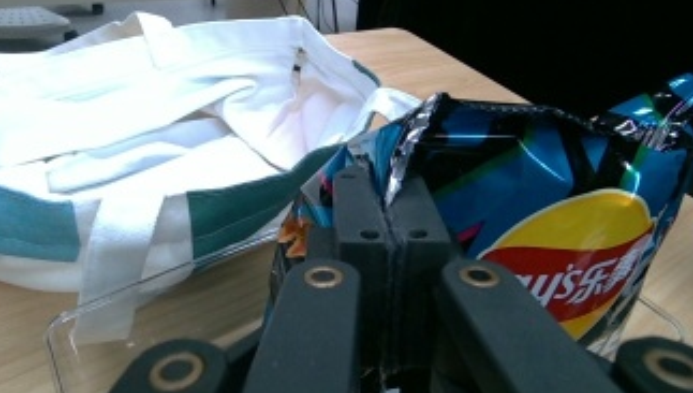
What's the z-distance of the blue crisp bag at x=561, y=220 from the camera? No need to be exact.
Approx. 123 millimeters.
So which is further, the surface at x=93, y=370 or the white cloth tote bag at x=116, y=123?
The white cloth tote bag at x=116, y=123.
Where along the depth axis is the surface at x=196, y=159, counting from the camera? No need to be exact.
Approx. 380 millimeters.
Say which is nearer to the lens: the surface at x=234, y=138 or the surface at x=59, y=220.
The surface at x=59, y=220.
